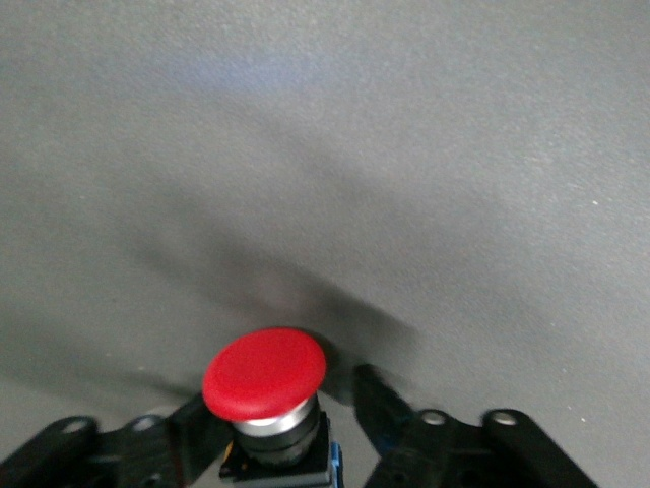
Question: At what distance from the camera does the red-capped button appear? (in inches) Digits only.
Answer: 5

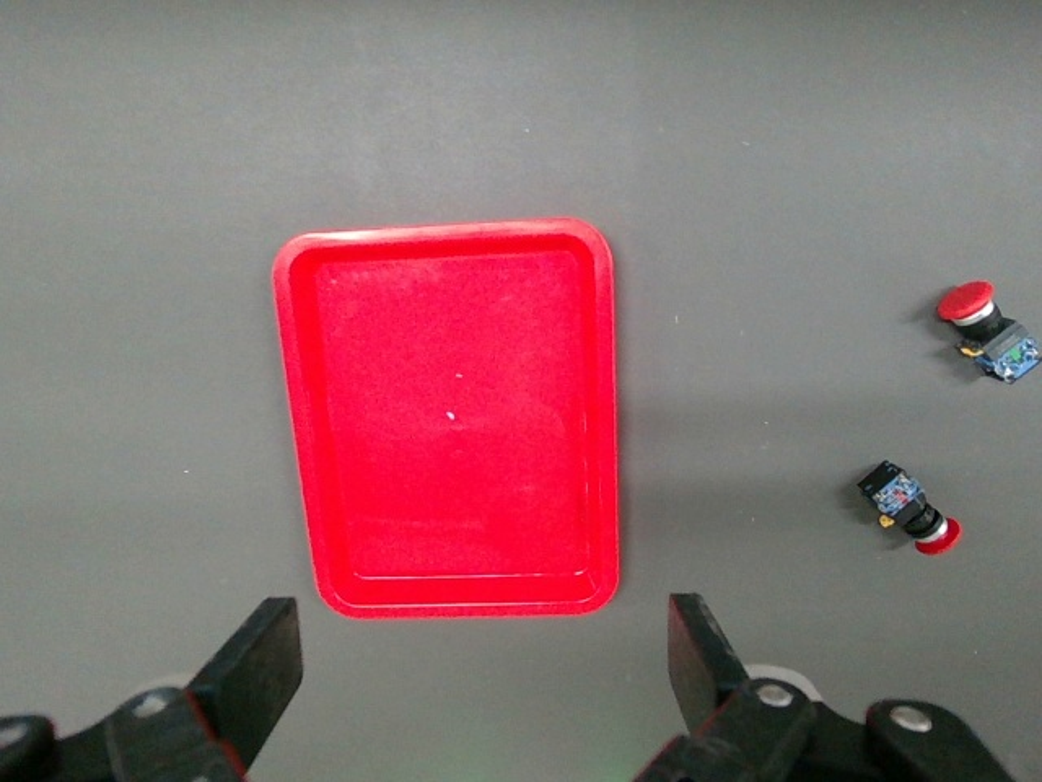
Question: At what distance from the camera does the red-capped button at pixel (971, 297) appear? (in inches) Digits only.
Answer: 19

